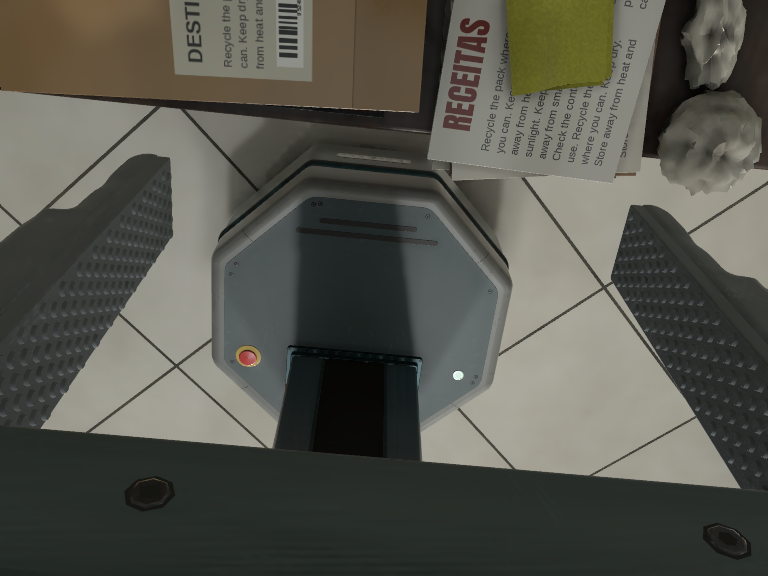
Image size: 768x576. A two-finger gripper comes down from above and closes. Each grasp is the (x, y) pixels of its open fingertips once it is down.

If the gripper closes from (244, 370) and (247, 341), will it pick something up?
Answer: Yes

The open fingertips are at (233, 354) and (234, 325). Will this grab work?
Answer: No

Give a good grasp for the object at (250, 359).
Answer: [[233, 351], [263, 360]]

